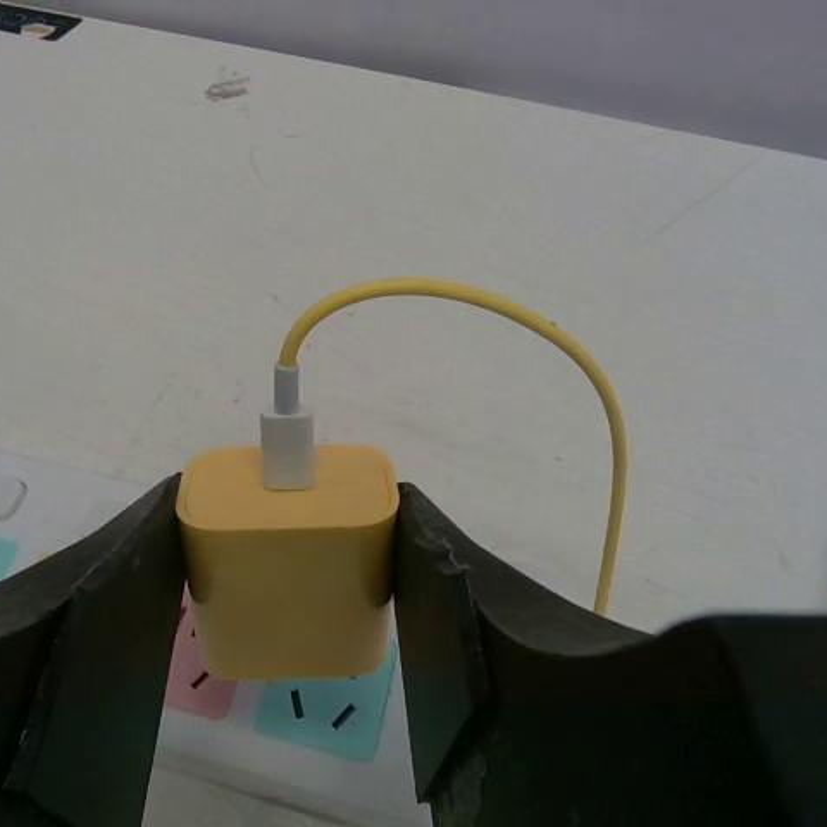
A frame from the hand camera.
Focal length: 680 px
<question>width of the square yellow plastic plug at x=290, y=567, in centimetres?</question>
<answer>3.9</answer>
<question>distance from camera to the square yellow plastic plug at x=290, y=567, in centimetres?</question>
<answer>12.6</answer>
